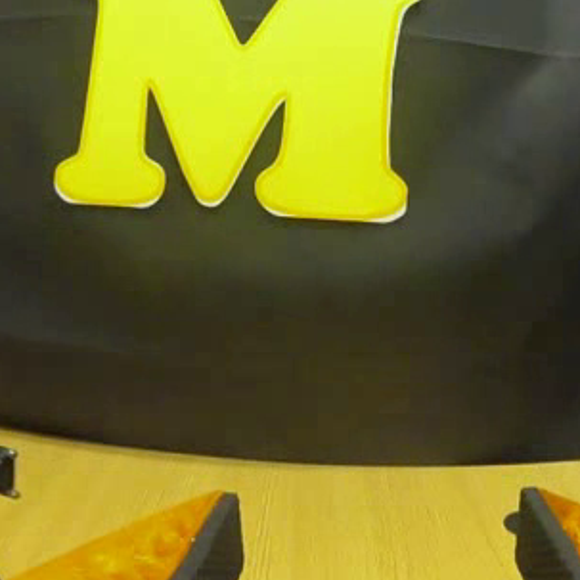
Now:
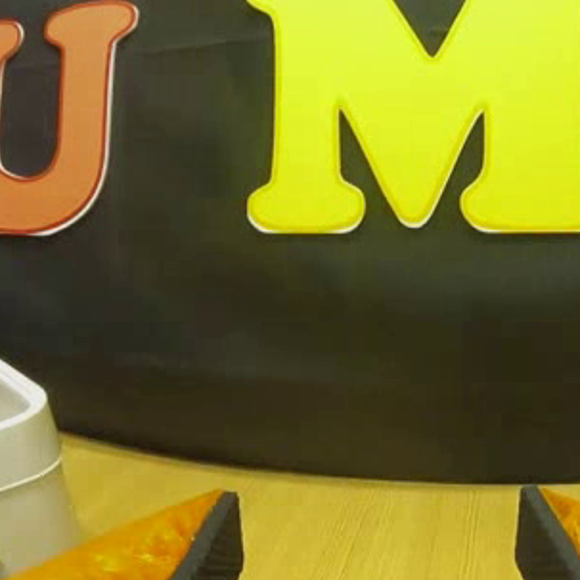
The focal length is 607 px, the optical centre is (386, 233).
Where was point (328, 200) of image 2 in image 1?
[130, 175]
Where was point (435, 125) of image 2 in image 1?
[238, 110]
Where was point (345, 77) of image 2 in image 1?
[158, 58]
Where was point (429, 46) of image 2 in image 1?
[241, 35]
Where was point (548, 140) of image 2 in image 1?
[344, 132]
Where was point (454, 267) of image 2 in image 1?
[245, 247]
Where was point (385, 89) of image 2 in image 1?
[195, 72]
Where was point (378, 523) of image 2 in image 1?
[168, 497]
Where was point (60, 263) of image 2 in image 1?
out of view
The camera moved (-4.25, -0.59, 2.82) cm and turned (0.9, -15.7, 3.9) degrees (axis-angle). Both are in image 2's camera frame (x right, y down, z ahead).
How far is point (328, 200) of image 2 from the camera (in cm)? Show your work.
Match in image 1: (130, 175)
Lens distortion: too large to triangulate
Estimated depth ≈ 59.5 cm
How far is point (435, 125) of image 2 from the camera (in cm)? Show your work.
Match in image 1: (238, 110)
Lens distortion: too large to triangulate
Estimated depth ≈ 56.5 cm
